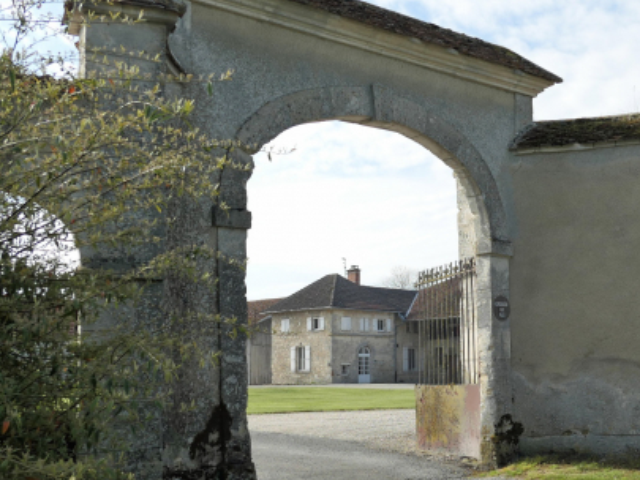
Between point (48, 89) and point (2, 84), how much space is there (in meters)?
0.17

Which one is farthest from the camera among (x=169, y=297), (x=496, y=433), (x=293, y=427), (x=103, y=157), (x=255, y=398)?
(x=255, y=398)

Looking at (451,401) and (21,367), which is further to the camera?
(451,401)

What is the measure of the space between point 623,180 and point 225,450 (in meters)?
5.75

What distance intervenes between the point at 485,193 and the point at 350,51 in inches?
92.9

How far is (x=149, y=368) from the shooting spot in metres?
4.35

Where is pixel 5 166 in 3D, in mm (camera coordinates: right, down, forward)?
(-1194, -273, 3051)

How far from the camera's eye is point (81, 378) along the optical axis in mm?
2935

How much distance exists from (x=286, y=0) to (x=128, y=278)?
4.99m

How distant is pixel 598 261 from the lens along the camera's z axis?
29.4ft

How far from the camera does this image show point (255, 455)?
10718 mm

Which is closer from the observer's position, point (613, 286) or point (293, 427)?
point (613, 286)

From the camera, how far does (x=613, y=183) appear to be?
9.07 metres

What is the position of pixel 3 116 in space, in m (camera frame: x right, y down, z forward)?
(-1.21, -0.47, 3.10)

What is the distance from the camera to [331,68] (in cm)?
828

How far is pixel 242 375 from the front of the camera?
22.4 feet

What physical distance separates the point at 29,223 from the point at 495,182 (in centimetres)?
697

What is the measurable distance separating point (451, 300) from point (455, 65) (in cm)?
302

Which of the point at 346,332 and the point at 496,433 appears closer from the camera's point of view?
the point at 496,433

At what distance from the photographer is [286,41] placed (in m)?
7.96

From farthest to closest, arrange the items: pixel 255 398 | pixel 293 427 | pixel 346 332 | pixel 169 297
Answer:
pixel 346 332 → pixel 255 398 → pixel 293 427 → pixel 169 297

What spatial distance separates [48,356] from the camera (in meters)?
3.04

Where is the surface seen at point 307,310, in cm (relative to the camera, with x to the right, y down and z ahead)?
(-68, 404, 4310)
